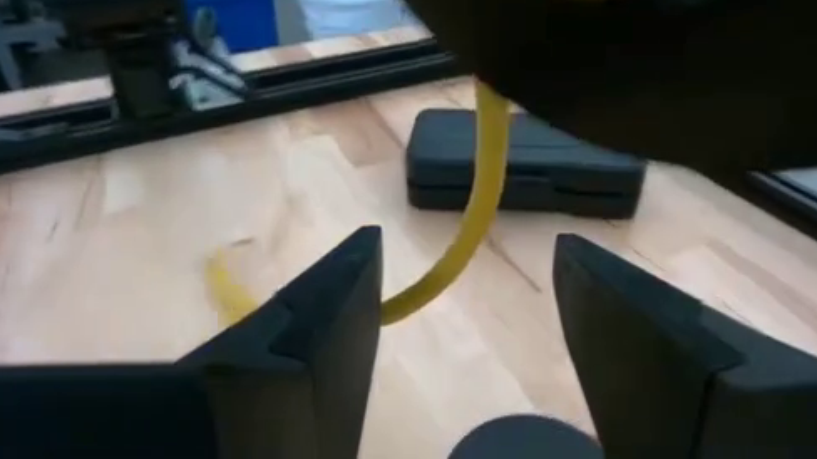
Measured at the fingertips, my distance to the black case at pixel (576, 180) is 25.4 cm.
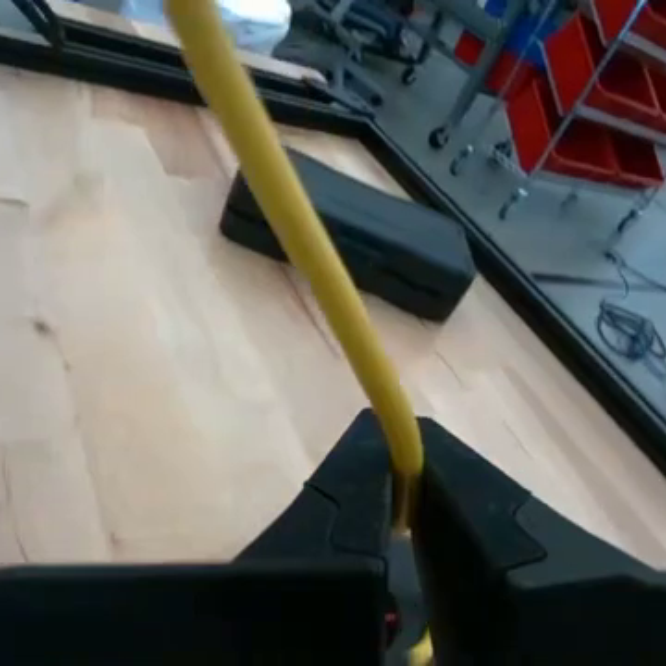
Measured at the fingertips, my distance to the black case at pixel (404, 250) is 25.8 cm.
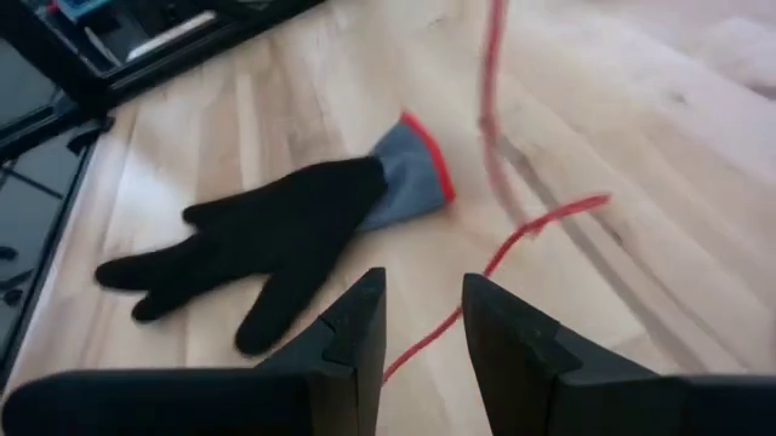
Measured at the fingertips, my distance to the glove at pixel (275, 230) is 16.4 cm.
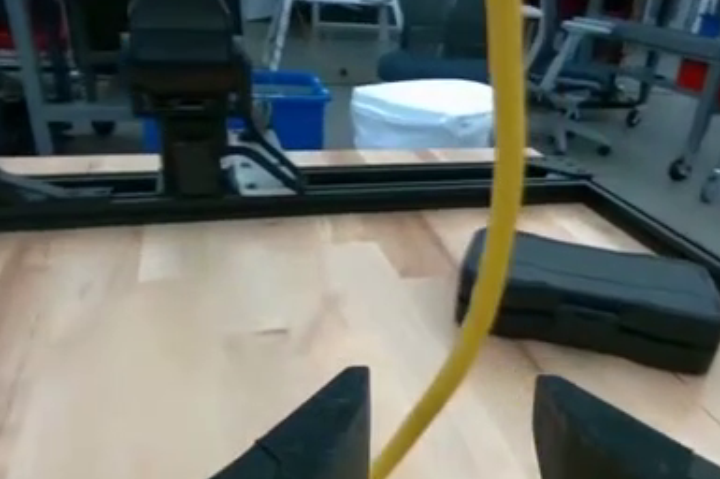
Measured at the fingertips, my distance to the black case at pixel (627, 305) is 26.7 cm.
